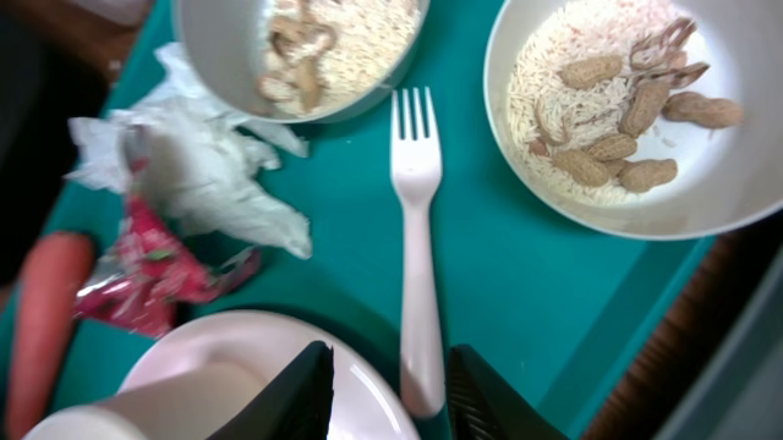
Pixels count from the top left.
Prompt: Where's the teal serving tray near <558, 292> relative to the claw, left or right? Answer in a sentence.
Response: The side of the gripper that the teal serving tray is on is the right.

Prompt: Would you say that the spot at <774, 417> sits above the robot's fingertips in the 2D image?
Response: No.

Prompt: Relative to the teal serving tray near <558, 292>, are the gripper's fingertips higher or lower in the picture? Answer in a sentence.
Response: In the picture, the gripper's fingertips appear lower than the teal serving tray near <558, 292>.

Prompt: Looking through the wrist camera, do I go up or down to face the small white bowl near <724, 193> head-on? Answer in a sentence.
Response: As shown by the wrist cam, the gripper reaches the small white bowl near <724, 193> in aim by moving up.

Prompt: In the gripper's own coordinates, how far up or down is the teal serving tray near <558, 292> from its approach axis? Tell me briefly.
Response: You'd move 1.5 in down.

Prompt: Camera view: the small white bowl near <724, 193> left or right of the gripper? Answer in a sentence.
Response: Relative to the gripper, the small white bowl near <724, 193> is on the right.

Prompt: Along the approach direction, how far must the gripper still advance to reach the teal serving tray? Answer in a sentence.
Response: Counting only the direction the gripper points, the teal serving tray is ahead of the jaw tips by 3.4 in.

